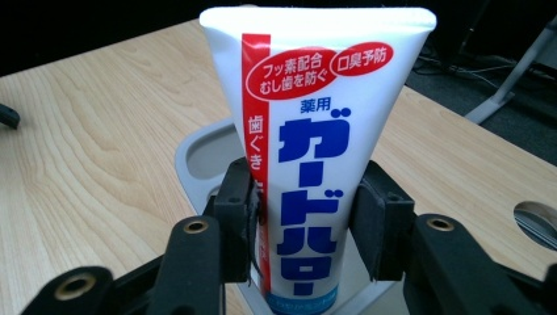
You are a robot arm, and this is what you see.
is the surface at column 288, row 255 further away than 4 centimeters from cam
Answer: yes
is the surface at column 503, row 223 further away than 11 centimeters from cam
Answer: yes
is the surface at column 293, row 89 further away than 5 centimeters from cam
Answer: yes
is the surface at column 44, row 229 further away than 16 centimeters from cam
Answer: yes
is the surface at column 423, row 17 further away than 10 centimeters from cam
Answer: no
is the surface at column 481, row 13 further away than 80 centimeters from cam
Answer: yes
